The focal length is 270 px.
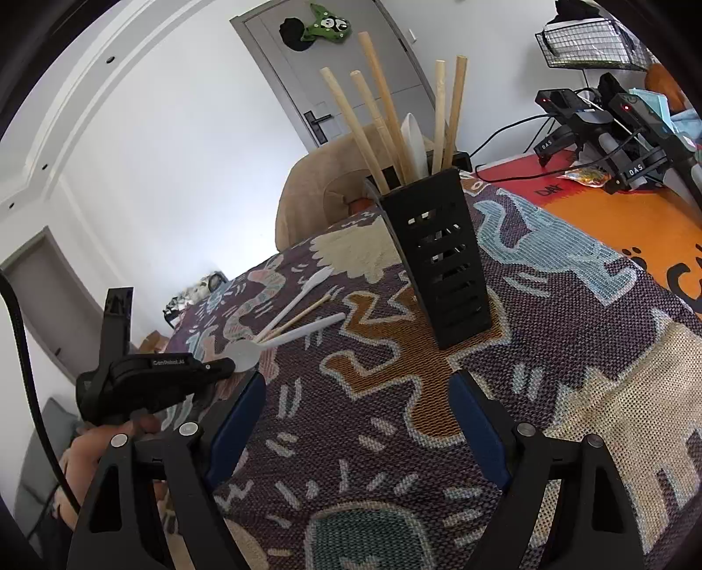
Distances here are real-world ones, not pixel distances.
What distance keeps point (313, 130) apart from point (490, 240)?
153.4 cm

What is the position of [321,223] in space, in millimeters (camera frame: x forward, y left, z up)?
(729, 94, 218)

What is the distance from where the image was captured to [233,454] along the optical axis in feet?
0.245

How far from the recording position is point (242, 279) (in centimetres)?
54.5

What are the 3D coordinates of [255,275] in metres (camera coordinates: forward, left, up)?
(0.519, 0.202, 0.055)

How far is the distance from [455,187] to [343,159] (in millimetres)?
631

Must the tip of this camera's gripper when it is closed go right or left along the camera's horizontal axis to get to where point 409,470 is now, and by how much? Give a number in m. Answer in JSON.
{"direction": "right", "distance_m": 0.030}

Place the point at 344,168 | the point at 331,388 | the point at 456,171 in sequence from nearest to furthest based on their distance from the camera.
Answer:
the point at 456,171
the point at 331,388
the point at 344,168

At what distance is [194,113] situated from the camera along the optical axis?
1187 mm

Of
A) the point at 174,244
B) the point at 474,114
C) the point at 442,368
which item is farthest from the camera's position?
the point at 174,244

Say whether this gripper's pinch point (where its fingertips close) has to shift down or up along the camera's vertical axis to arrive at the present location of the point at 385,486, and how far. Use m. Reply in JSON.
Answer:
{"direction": "down", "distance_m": 0.071}

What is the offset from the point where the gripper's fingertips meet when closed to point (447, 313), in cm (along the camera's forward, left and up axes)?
(4.4, -6.0, 2.9)

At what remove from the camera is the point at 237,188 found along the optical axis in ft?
5.051

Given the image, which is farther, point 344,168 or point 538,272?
point 344,168

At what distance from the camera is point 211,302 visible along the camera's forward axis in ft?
1.763

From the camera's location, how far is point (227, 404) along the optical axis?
85 mm

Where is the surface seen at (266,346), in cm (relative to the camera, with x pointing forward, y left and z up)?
(29.6, 10.1, -5.0)

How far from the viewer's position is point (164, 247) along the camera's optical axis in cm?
169.3

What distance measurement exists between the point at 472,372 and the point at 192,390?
276 millimetres

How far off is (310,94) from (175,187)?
1096 millimetres

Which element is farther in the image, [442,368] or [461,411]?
[442,368]

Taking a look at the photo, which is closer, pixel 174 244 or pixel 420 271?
pixel 420 271

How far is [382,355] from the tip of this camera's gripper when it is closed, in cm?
8.9

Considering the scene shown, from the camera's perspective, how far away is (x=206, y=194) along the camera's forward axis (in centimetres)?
152.6

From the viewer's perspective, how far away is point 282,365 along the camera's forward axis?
0.863 feet

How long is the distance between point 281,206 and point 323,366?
0.627m

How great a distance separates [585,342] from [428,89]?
1.763m
